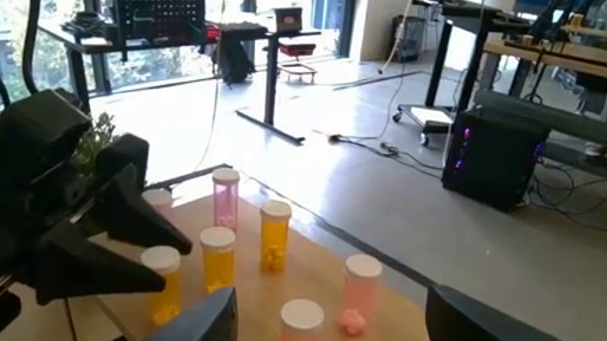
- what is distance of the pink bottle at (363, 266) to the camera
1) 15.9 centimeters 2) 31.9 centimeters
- 2) 31.9 centimeters
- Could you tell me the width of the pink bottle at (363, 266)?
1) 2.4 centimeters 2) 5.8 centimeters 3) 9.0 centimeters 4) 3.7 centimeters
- 1) 2.4 centimeters
